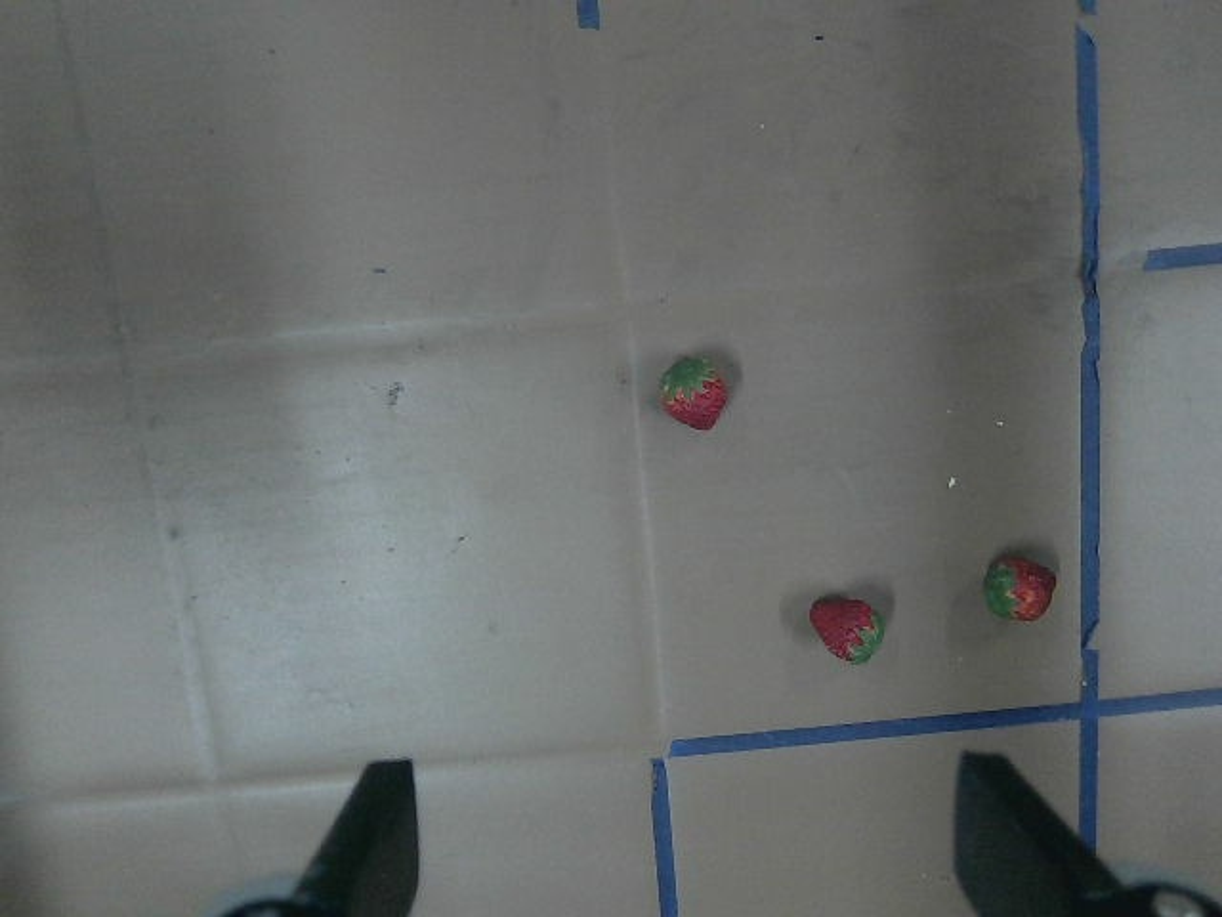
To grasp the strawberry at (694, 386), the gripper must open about 33 mm.
